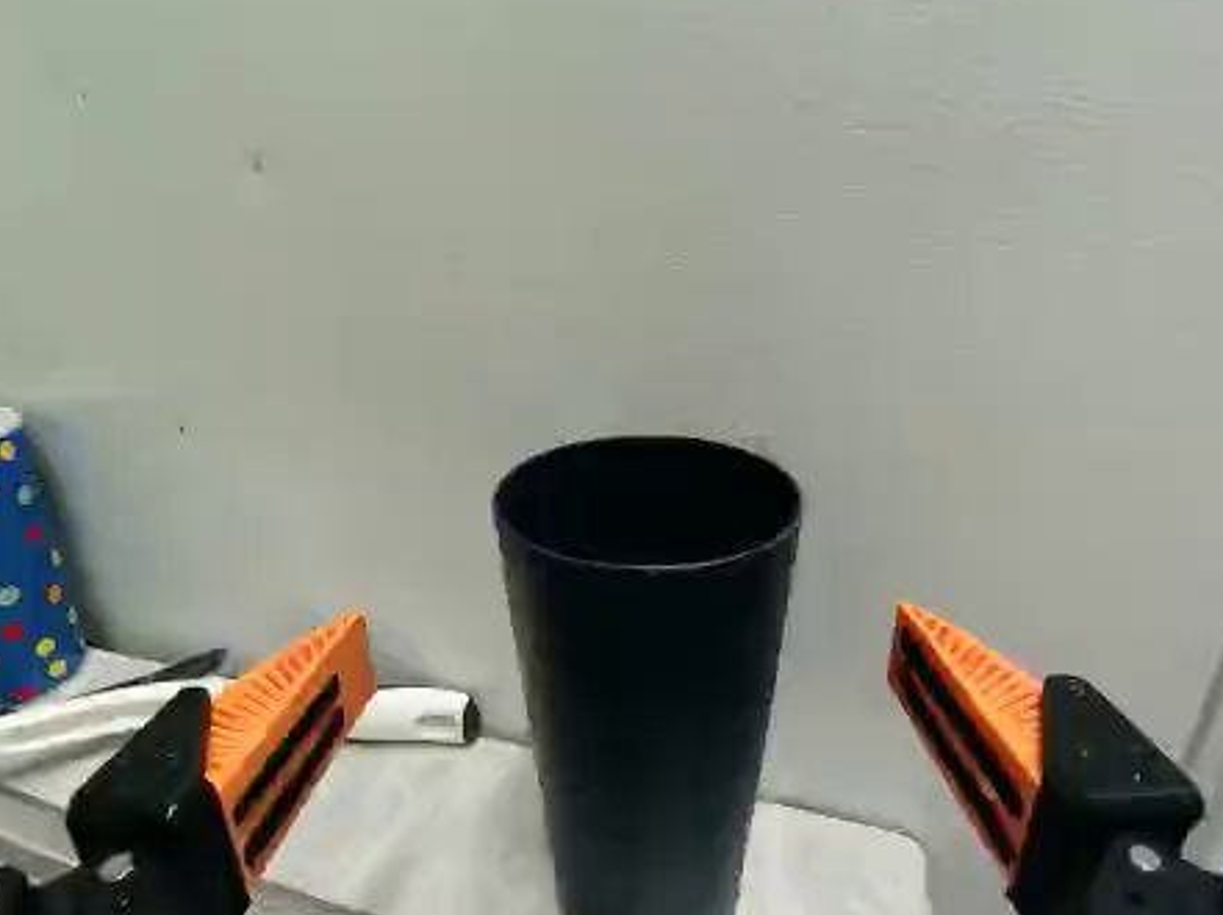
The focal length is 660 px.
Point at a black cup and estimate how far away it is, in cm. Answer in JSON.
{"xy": [644, 544], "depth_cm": 22.9}
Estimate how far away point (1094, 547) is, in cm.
21.4
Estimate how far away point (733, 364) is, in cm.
22.5
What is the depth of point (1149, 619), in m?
0.218
